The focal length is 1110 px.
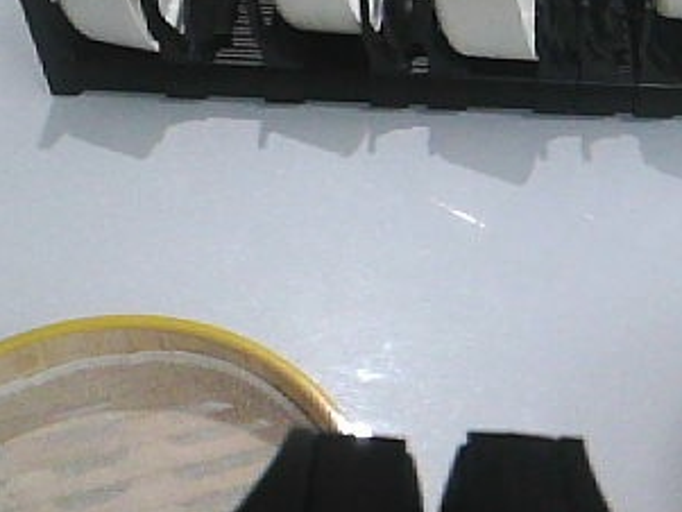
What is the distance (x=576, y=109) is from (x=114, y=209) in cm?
26.5

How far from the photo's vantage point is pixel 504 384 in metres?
0.531

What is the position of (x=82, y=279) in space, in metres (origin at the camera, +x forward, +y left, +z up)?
(0.582, 0.131, -0.012)

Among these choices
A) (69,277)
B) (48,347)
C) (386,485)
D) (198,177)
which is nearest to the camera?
(386,485)

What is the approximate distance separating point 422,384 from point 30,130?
27.5 cm

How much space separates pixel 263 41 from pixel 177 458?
0.876ft

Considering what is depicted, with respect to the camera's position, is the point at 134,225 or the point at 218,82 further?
the point at 218,82

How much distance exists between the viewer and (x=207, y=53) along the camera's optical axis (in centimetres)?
64.7

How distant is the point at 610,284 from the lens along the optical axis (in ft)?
1.852

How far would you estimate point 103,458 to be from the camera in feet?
1.602

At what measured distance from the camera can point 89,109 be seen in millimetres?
655

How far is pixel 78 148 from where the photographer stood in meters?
0.637

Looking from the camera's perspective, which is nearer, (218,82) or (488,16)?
(488,16)

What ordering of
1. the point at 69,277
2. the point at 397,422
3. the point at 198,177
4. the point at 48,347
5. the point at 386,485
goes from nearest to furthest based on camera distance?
the point at 386,485 → the point at 48,347 → the point at 397,422 → the point at 69,277 → the point at 198,177

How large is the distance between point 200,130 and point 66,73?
0.082 metres

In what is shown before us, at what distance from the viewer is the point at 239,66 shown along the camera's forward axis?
64.1 cm

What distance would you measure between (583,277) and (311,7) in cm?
21.0

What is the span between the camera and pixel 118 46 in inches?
25.38

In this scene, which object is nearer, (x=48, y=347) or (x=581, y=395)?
(x=48, y=347)

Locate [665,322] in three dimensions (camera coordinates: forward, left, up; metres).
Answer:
(0.548, -0.163, -0.034)

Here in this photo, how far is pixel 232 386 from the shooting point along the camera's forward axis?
49.4cm

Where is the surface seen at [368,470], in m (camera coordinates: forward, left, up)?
(0.106, -0.003, -0.021)

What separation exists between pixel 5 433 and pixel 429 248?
0.225m
